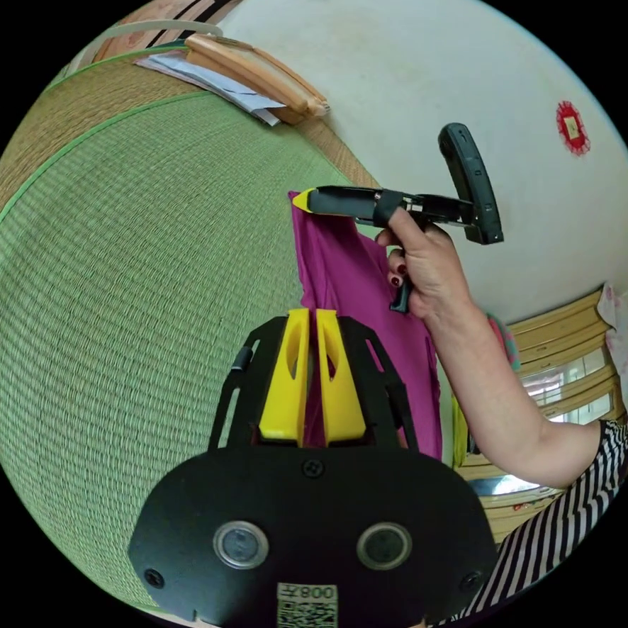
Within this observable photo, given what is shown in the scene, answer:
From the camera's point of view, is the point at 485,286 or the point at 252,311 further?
the point at 485,286

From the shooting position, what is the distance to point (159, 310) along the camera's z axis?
0.116 m

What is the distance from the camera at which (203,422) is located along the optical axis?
0.383ft

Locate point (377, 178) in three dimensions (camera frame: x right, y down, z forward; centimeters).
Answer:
(25.0, -53.8, 66.0)

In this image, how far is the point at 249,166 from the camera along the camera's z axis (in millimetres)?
213

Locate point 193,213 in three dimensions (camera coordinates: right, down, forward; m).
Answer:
(-0.111, -0.092, 0.150)

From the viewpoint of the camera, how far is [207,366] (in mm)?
132

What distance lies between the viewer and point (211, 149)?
0.573 feet

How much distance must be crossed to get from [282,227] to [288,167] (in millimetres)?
141

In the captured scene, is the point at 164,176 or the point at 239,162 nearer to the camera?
the point at 164,176

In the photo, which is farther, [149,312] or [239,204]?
[239,204]

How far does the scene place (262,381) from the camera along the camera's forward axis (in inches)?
3.04

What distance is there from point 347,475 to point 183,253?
0.177 meters

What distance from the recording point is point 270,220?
219mm

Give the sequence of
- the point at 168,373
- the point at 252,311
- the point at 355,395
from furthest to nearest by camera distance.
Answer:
the point at 252,311
the point at 168,373
the point at 355,395

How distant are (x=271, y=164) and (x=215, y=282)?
21.8 centimetres

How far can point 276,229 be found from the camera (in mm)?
223

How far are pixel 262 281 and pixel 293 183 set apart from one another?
0.188 m

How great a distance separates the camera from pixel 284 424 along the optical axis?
6.3cm

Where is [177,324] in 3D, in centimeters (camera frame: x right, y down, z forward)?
(-9.9, 0.7, 12.4)

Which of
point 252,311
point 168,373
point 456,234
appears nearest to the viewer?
point 168,373

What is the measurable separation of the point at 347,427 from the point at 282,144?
412mm

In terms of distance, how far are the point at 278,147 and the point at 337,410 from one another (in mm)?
386
